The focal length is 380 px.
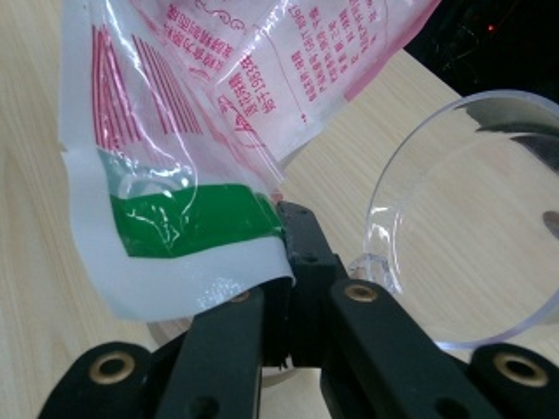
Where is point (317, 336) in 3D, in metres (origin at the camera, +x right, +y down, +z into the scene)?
(0.008, 0.027, 0.083)

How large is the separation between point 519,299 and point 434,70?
184.3 centimetres

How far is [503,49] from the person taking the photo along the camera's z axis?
174.8 cm

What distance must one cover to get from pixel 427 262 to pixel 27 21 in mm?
443

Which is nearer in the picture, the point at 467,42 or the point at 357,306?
the point at 357,306

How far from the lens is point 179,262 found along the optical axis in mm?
79

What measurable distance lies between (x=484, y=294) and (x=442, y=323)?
2.19 inches

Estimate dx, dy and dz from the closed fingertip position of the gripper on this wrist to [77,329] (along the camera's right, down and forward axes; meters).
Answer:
(-0.110, 0.061, 0.089)

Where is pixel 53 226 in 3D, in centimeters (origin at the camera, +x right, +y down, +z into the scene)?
(-14.8, 1.1, 23.4)

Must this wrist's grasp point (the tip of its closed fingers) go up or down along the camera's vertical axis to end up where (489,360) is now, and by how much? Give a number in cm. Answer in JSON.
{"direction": "down", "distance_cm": 1.7}

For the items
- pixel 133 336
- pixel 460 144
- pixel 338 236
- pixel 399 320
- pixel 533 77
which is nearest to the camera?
pixel 399 320

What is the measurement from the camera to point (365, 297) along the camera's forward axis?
0.07m

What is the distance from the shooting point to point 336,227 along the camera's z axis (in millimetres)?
310

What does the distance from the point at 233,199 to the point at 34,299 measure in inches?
7.11

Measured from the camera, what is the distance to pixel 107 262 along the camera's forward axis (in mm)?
78

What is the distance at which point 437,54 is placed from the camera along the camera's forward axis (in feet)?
6.01

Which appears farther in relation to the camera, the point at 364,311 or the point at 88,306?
the point at 88,306

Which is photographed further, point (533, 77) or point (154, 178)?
point (533, 77)

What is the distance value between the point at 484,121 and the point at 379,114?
0.32m

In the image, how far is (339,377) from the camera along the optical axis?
74 millimetres

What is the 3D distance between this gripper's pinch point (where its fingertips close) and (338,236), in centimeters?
19.9

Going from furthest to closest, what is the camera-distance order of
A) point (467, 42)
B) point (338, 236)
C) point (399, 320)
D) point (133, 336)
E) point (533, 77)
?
point (467, 42)
point (533, 77)
point (338, 236)
point (133, 336)
point (399, 320)

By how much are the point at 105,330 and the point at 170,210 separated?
0.16 metres

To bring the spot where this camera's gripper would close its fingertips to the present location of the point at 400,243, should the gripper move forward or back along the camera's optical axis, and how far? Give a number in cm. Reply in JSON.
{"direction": "forward", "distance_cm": 4.7}

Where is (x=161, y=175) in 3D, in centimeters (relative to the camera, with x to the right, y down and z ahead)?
(-2.7, -0.8, 8.5)

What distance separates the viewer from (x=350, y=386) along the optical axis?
0.230 ft

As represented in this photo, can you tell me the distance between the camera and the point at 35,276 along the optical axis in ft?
0.69
